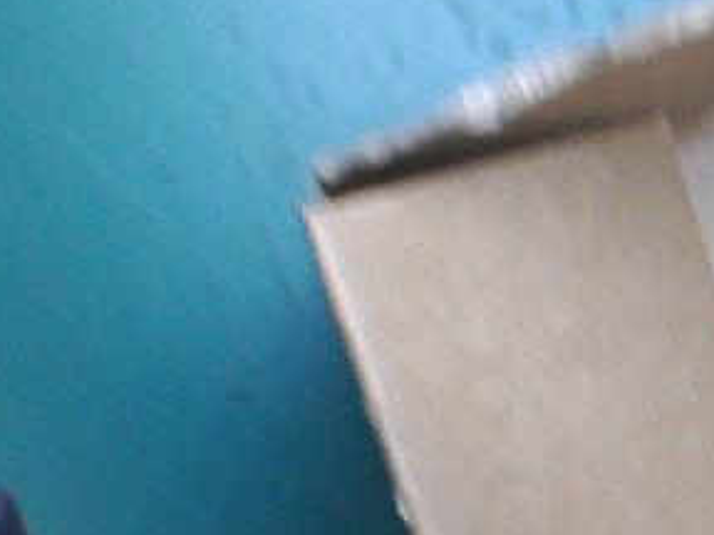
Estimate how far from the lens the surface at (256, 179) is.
around 11.0 in
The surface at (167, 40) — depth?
around 11.0 in
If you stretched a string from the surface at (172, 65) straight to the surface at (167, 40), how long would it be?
around 0.2 in
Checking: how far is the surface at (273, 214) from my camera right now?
around 11.0 in
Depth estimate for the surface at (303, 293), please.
around 11.0 in
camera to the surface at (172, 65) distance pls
around 11.0 in
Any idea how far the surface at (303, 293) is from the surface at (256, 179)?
around 1.1 in
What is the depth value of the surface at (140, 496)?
around 11.0 in
